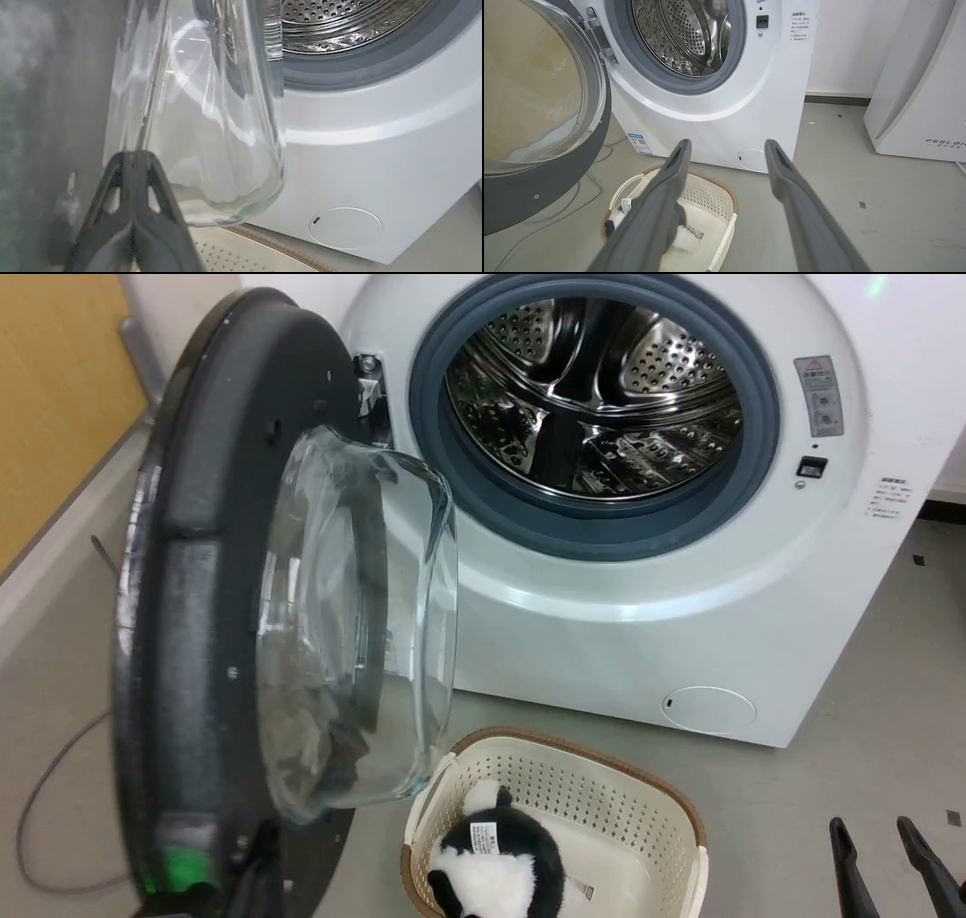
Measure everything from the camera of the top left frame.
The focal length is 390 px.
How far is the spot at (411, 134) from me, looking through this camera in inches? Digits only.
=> 23.0
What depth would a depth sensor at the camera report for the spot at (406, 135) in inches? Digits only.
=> 23.1
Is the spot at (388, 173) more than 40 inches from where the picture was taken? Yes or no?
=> No
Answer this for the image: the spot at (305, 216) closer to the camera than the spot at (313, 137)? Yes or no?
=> No
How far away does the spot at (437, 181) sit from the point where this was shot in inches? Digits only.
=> 24.9
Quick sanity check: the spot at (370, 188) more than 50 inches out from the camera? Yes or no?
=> No
